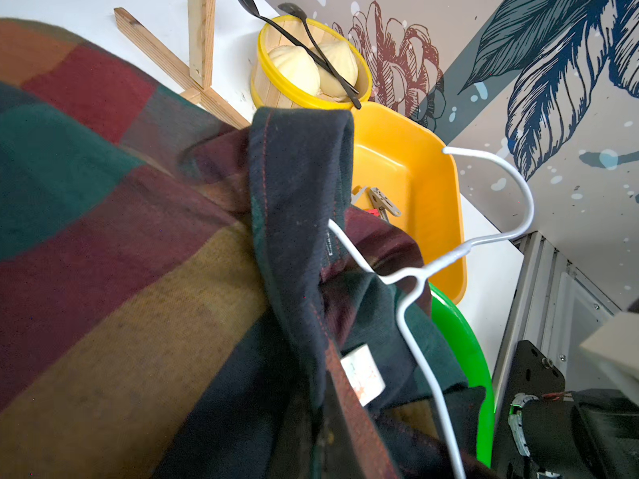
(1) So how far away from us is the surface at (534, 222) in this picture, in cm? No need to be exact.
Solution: I'd estimate 51 cm.
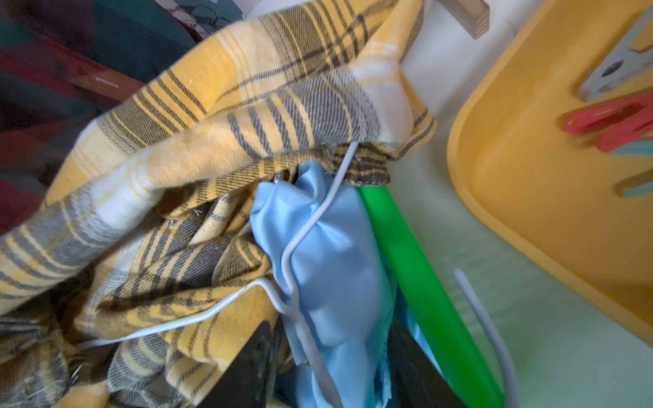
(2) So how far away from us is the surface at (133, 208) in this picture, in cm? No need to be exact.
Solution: I'd estimate 10 cm.
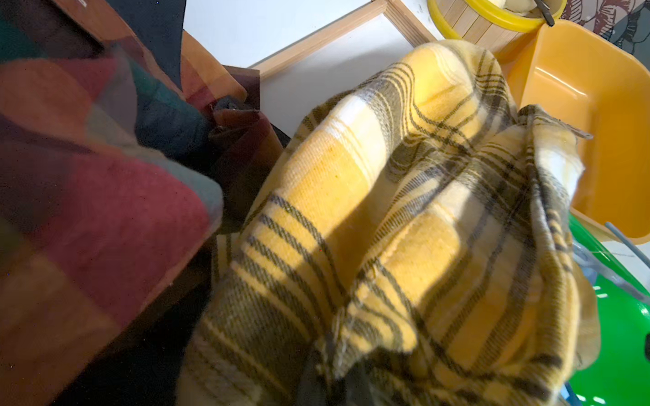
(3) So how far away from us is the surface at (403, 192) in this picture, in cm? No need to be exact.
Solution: I'd estimate 11 cm.
